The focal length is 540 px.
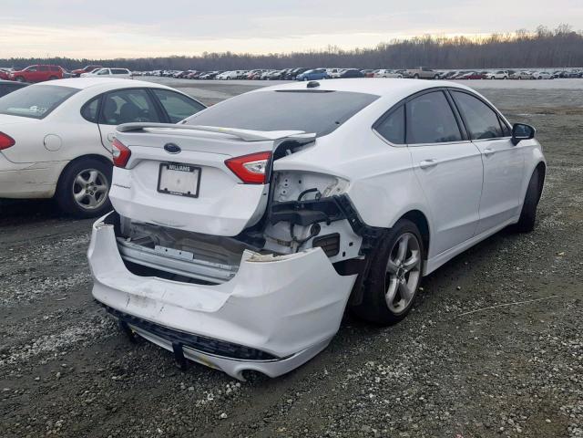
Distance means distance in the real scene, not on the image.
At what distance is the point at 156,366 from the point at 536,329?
8.07 feet

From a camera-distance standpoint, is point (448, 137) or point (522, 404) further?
point (448, 137)

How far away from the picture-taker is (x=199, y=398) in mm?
2865

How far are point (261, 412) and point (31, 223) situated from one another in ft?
15.0

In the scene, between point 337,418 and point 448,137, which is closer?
point 337,418

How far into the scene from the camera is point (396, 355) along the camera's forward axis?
3258mm

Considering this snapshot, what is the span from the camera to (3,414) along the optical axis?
276cm

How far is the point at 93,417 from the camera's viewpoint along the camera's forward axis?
2.72 meters

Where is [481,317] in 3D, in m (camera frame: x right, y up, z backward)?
(1.33, -0.69, -3.78)

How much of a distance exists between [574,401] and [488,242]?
2.78m

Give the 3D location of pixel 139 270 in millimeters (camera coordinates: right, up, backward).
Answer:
(-933, -317, -3316)

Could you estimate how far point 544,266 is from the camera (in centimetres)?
471

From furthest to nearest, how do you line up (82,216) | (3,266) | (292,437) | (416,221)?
(82,216) → (3,266) → (416,221) → (292,437)

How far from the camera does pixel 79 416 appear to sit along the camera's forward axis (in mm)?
2727

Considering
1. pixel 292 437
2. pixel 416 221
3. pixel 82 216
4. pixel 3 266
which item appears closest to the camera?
pixel 292 437

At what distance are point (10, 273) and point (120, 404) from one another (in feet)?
8.06

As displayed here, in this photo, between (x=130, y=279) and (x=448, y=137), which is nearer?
(x=130, y=279)

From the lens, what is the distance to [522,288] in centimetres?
425

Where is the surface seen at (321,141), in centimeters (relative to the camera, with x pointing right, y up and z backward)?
(17, 45, -315)

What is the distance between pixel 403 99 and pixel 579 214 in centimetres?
371

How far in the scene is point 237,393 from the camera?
2.91 meters

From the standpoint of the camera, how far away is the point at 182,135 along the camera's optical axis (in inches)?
120

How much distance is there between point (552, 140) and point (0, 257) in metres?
12.0
